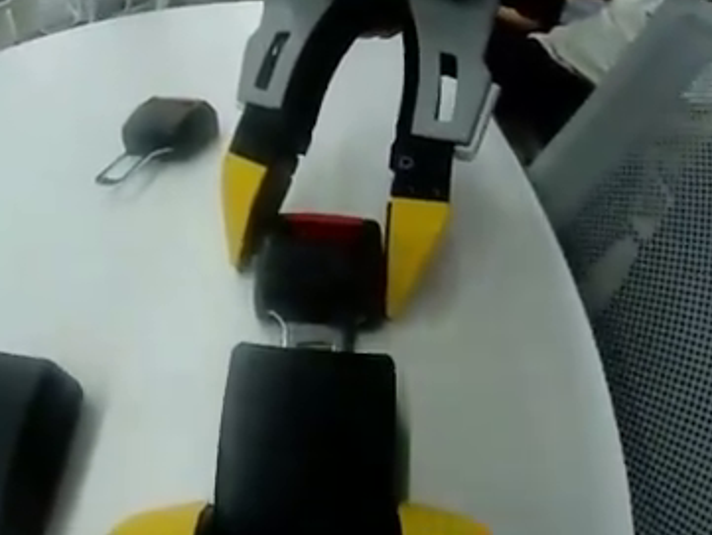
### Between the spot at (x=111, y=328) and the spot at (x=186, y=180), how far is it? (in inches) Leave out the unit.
4.0

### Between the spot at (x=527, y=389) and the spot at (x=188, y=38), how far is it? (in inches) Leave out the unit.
19.4

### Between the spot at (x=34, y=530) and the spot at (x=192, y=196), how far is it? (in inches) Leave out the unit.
7.0

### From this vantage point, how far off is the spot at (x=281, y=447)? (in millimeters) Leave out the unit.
98

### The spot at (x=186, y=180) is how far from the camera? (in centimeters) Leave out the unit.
22.0

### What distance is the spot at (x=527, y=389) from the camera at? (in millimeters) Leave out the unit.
157

